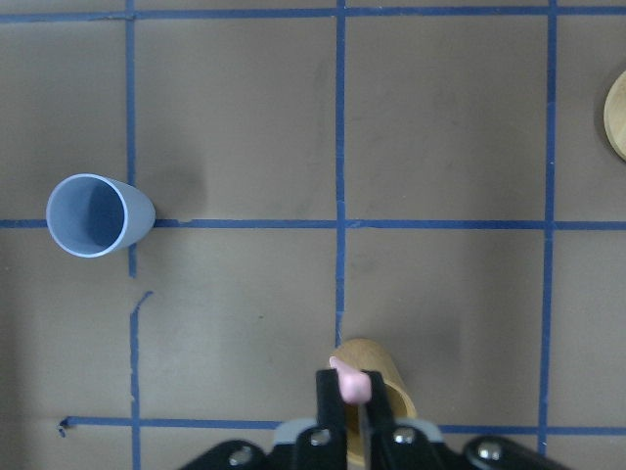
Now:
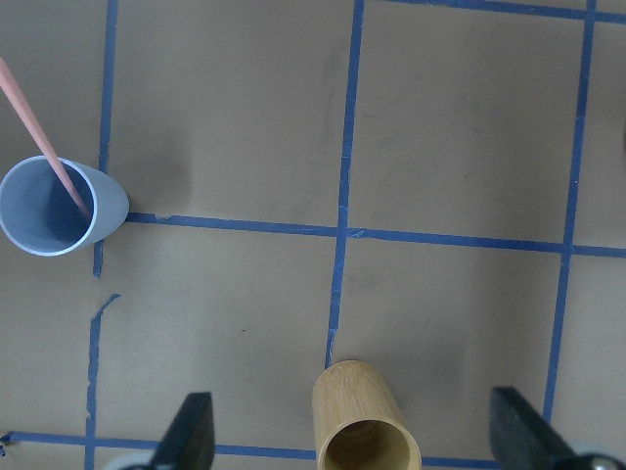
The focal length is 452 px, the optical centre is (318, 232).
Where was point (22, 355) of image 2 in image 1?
[73, 349]
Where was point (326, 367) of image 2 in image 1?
[336, 346]
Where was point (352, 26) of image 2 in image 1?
[337, 42]
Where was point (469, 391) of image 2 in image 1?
[469, 361]
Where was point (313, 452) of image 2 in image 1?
hidden
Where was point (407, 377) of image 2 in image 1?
[410, 351]
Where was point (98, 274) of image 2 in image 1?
[133, 275]
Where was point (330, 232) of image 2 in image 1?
[330, 225]
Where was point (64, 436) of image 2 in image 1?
[112, 418]
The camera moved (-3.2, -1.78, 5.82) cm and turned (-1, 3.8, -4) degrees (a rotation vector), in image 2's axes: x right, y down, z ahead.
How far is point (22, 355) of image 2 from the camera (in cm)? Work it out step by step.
In image 1: (73, 349)
Lens distortion: small
Without the rotation = (73, 349) rotated by (1, -3.8, 4) degrees = (26, 326)
Disparity in y = 326 - 355 = -29 px
Pixels from centre = 326 - 232 = 94 px
Depth = (focal length * move down - pixels from centre * move ahead) / disparity = (452 * (-1.78) - 94 * 5.82) / (-29) = (-804.56 - 547.08) / (-29) = -1351.64 / (-29) = 46.6 cm
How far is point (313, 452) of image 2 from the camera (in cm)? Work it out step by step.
In image 1: hidden, so can't triangulate
Depth ≈ 48.3 cm
